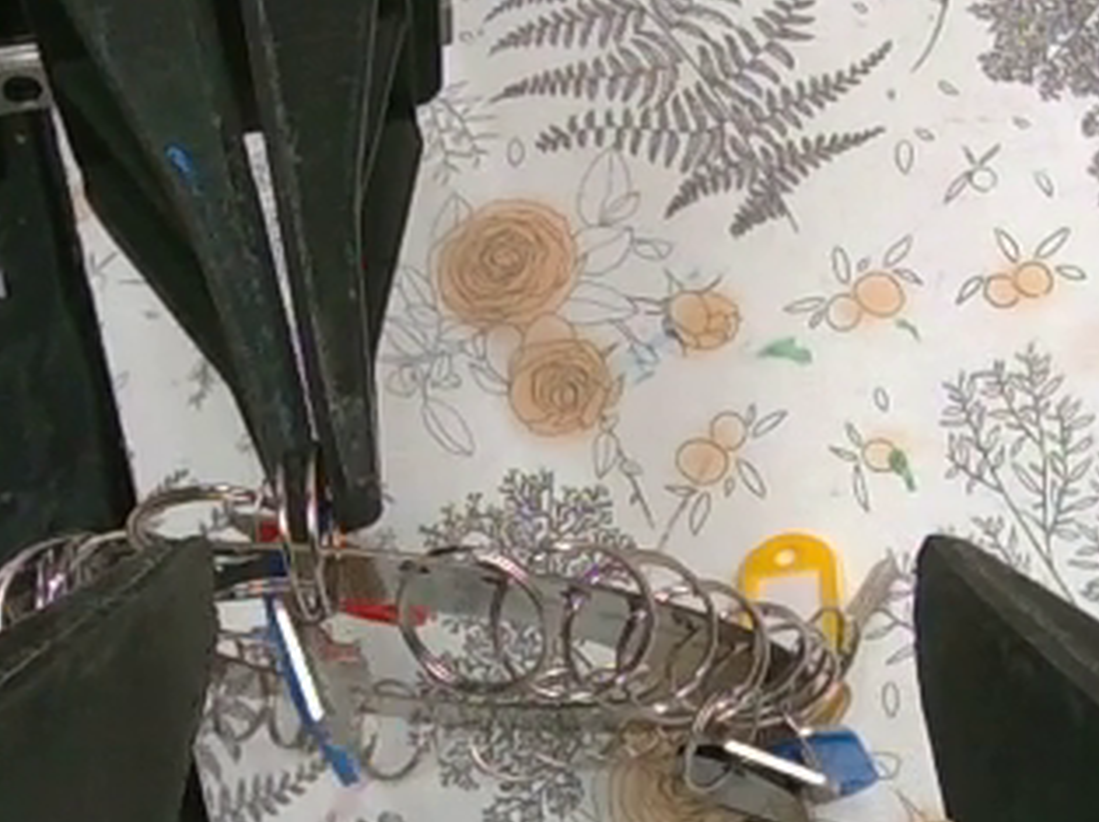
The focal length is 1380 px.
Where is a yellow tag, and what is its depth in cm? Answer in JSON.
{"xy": [792, 554], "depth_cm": 31.7}
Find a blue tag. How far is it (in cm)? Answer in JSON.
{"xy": [831, 750], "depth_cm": 28.8}
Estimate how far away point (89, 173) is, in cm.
20.8
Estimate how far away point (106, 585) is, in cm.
12.5
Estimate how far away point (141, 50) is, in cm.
16.5
